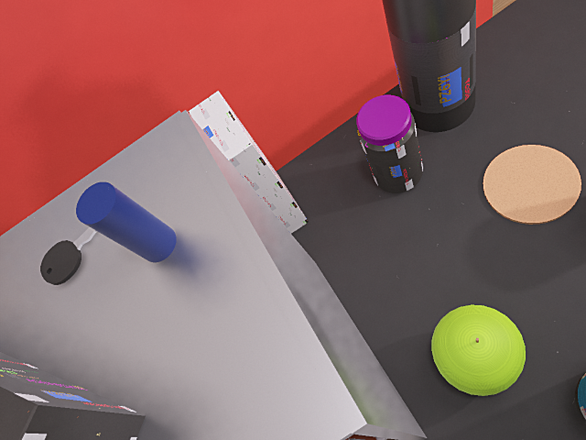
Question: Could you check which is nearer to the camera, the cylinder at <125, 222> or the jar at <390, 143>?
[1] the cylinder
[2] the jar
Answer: 1

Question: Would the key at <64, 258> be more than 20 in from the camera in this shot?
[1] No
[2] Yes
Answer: 1

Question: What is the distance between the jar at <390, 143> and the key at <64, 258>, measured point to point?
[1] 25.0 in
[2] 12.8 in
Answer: 2

